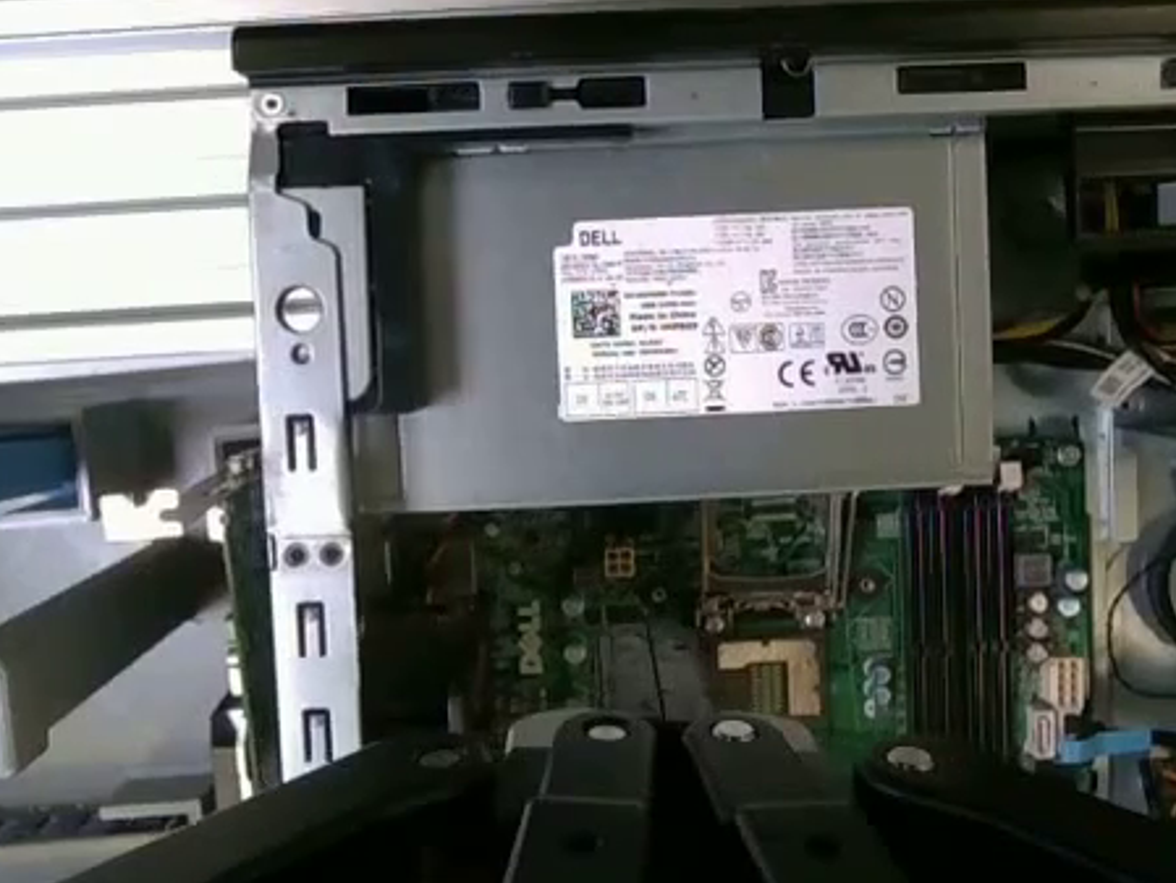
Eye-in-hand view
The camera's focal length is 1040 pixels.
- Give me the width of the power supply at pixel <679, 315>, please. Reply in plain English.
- Width-wise, the power supply at pixel <679, 315> comes in at 3.1 inches.
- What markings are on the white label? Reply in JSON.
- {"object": "white label", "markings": ["brand name", "square matrix code", "small printed text", "certification symbols"]}
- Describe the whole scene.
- An opened desktop computer is seen from above, with a grey metal box bearing a white label sitting over a green circuit board. Memory slots and some cables are on the right, and a silver metal frame runs down the left. Black gripper fingers reach in from the bottom edge.
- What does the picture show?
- It shows the inside of an opened computer, with a gripper at the bottom of the view.
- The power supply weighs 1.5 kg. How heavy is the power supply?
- 1.5 kg
